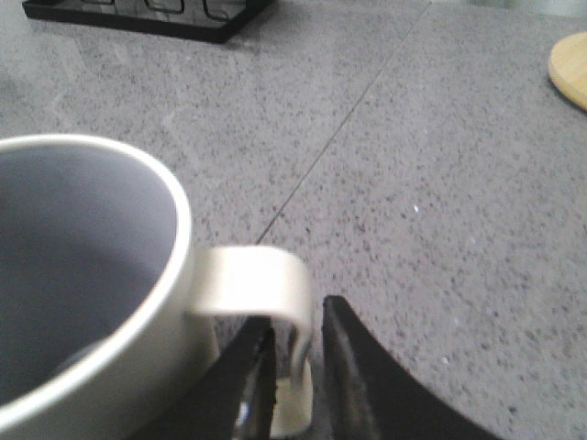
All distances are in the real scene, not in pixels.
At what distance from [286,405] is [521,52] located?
0.337 metres

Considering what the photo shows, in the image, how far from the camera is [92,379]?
0.073 meters

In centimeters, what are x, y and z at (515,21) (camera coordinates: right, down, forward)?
(19.8, -16.6, 40.2)

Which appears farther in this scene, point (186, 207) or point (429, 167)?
point (429, 167)

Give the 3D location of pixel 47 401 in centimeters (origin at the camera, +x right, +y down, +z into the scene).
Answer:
(-3.7, 2.9, 7.0)

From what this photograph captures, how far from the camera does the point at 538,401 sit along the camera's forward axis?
161 millimetres

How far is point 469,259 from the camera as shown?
0.208 m

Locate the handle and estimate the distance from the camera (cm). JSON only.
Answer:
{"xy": [252, 280], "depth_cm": 9.7}

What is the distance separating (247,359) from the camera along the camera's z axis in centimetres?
8.4

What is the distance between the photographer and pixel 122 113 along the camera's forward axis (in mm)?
306

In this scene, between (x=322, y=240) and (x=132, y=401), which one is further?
(x=322, y=240)

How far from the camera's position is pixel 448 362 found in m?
0.172

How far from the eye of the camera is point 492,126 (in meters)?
0.285

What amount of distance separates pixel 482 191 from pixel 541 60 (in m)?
0.174

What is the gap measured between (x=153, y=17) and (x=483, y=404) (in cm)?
39.7

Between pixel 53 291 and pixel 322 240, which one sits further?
pixel 322 240

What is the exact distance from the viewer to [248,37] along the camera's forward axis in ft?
1.282

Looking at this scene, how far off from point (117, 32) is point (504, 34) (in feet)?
1.094

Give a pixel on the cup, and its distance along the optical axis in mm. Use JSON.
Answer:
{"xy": [93, 276], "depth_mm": 146}
